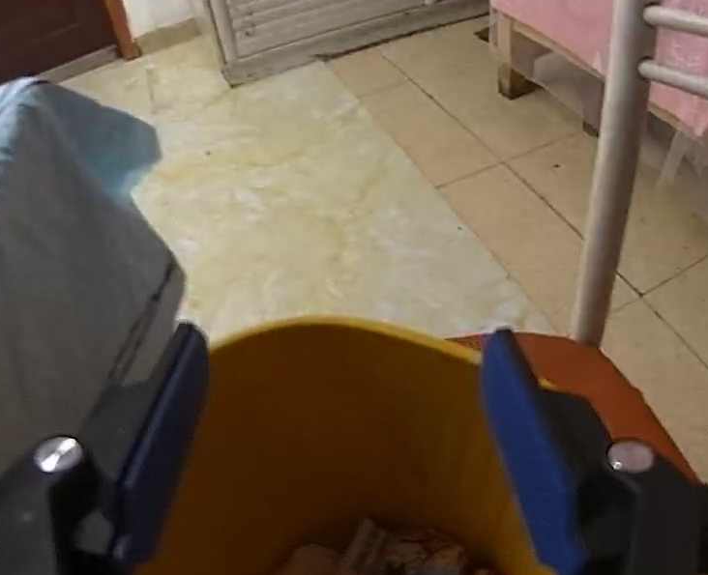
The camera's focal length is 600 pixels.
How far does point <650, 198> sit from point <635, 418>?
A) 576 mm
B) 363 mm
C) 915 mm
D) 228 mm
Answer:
C)
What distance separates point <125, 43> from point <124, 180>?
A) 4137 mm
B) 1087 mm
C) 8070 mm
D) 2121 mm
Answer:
D)
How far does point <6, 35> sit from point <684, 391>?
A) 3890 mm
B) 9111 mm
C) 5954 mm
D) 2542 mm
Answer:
D)
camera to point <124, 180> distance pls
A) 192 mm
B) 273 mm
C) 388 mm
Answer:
C)
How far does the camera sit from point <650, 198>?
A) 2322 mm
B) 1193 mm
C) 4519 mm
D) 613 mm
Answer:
B)
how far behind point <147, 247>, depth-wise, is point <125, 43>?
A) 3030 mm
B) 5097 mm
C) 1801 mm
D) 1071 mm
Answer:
C)
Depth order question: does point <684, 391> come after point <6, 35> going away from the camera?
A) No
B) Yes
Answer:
A)
